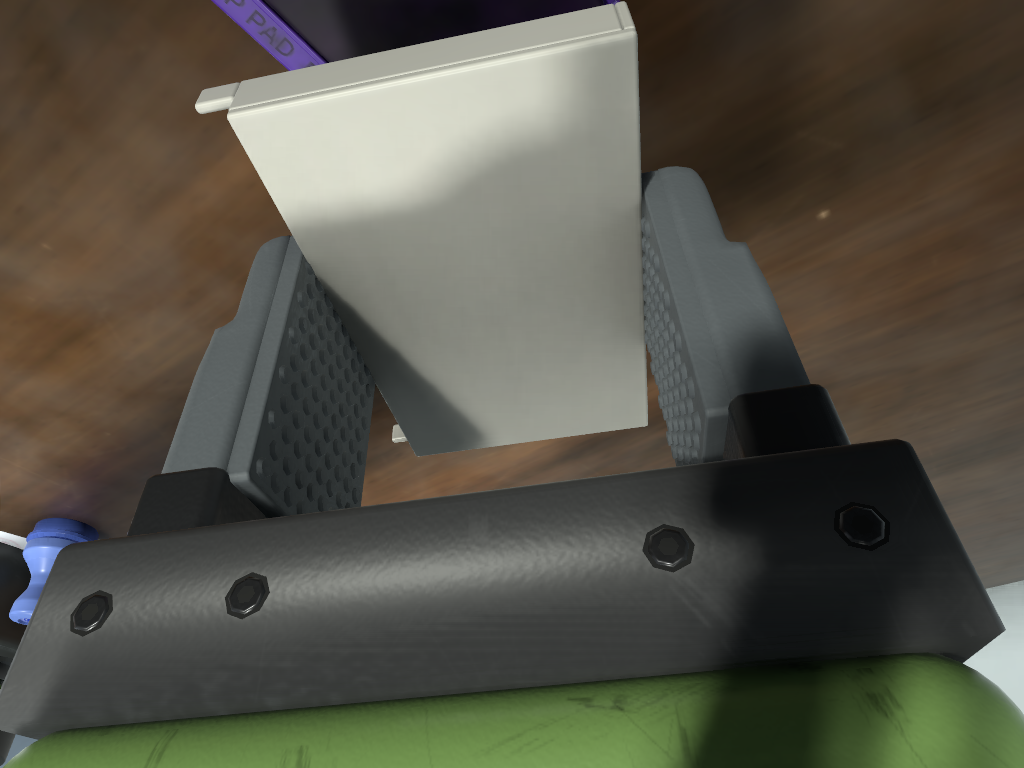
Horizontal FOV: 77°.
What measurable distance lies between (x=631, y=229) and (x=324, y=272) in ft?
0.18

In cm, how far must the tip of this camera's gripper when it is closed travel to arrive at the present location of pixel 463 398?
3.1

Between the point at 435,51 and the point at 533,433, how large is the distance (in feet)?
0.30

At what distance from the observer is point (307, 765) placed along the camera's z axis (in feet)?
0.18

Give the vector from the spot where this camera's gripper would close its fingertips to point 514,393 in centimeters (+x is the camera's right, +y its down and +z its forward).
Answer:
(0.5, 2.3, 1.7)

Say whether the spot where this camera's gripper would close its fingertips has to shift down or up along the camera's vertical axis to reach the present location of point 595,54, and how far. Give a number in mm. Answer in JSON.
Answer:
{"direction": "up", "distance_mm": 24}

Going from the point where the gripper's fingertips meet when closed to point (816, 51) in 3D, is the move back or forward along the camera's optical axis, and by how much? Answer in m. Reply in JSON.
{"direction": "forward", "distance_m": 0.021}

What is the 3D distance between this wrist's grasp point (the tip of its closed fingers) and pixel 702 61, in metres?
0.08

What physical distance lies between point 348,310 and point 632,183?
0.06 m

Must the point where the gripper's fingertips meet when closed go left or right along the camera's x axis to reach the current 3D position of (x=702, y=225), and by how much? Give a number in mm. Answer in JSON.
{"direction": "right", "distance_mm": 34}

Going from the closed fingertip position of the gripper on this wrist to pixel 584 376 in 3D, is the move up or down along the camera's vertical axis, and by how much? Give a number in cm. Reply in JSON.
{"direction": "down", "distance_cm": 1.9}

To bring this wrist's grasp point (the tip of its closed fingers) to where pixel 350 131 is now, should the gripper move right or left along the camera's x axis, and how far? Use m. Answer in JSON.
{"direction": "left", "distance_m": 0.019}

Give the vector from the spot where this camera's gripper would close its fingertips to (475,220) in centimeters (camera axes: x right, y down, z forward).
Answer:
(-0.2, -0.7, -2.1)

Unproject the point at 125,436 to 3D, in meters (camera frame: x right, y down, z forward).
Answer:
(-0.155, 0.021, 0.260)

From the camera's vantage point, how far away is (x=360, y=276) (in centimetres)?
11.8

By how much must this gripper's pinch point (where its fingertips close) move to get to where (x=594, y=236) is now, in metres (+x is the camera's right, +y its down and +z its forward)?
(0.019, -0.005, -0.017)

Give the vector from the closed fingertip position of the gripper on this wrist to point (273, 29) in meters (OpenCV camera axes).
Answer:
(-0.045, -0.053, 0.005)

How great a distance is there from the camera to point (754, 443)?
0.07 metres

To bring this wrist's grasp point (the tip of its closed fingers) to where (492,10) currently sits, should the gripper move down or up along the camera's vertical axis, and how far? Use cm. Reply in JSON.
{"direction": "up", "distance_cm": 5.5}

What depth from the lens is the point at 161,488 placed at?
85 mm
